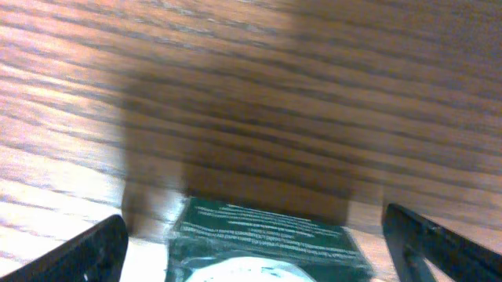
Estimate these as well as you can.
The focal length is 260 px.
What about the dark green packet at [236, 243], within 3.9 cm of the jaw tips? Yes
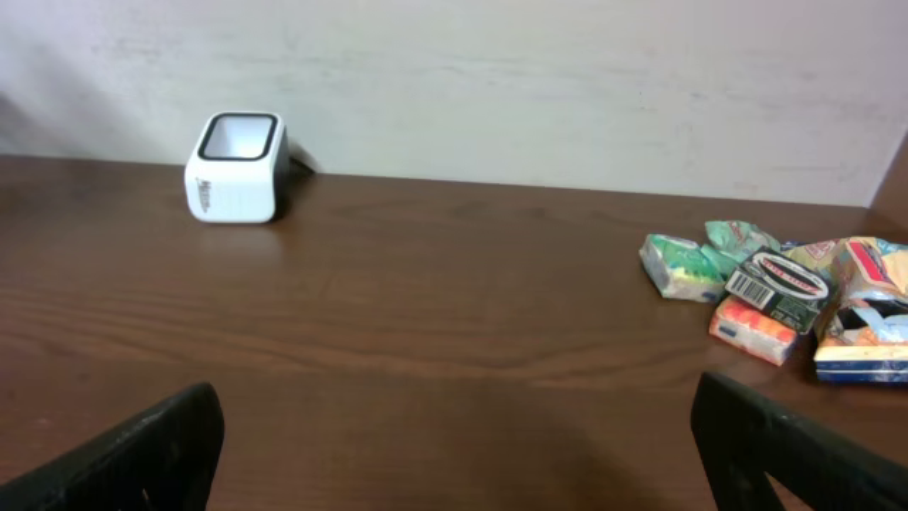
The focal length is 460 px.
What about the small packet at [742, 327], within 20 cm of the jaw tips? No
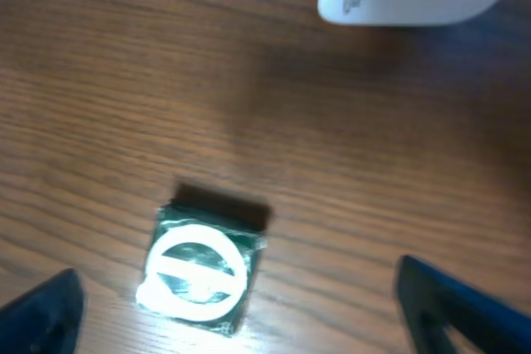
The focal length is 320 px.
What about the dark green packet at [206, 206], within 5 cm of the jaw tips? No
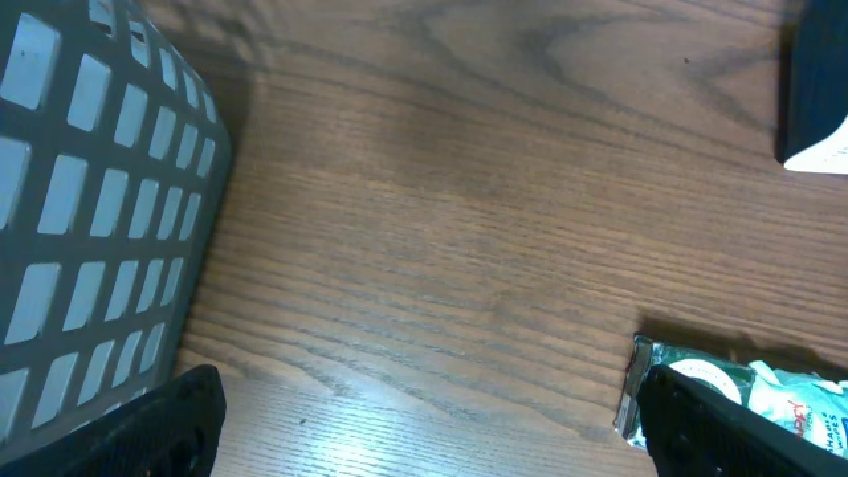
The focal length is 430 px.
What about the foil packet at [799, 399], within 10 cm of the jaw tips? No
